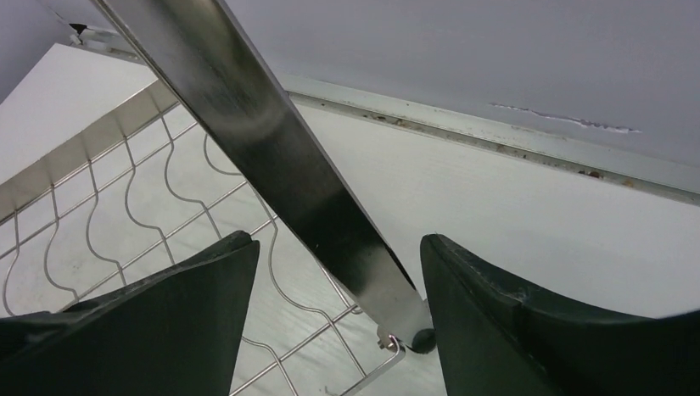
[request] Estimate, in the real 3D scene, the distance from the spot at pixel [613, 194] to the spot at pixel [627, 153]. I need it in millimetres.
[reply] Roughly 40 millimetres.
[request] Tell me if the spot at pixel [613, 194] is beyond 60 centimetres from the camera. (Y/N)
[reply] N
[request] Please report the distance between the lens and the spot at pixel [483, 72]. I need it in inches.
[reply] 11 inches.
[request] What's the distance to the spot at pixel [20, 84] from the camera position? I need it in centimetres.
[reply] Around 49 centimetres.
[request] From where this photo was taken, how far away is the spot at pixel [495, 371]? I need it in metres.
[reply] It's roughly 0.09 metres from the lens.
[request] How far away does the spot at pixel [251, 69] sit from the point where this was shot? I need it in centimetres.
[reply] Maybe 9 centimetres.
